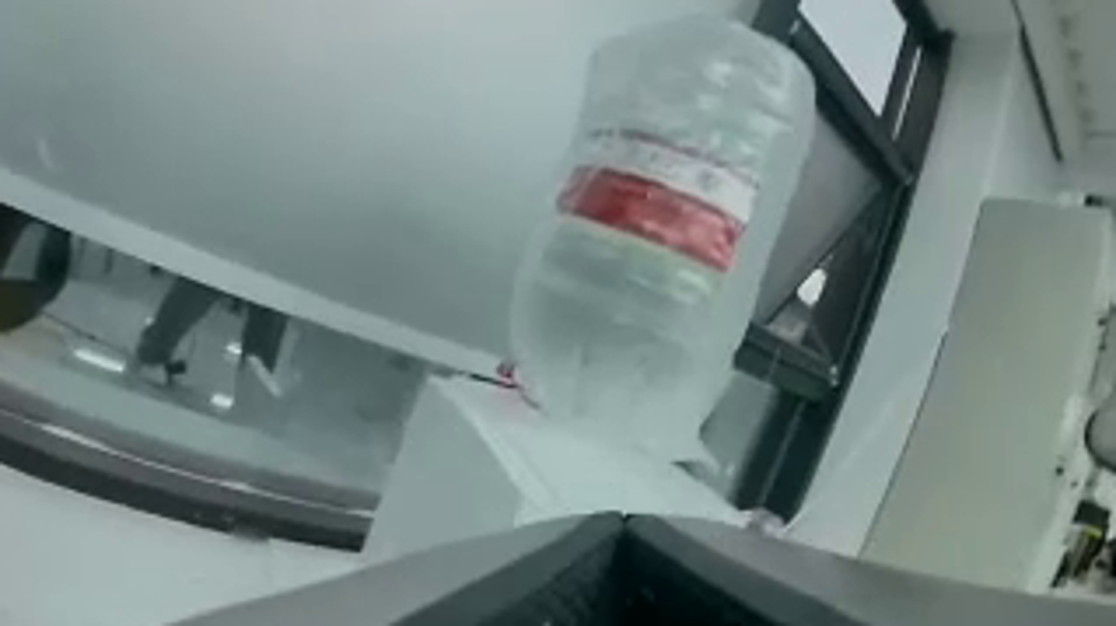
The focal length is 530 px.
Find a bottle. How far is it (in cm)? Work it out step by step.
Pixel: (645, 260)
Edge pixels: (589, 424), (730, 22)
Size in pixels = √((730 - 589)² + (424 - 22)²) = 426 px
Real size ≈ 42.2 cm
Distance = focal length · real size / size in pixels = 530 · 42.2 / 426 = 52.5 cm
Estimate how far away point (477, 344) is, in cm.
101.8
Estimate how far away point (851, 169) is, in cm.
174.0
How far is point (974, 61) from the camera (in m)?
1.874
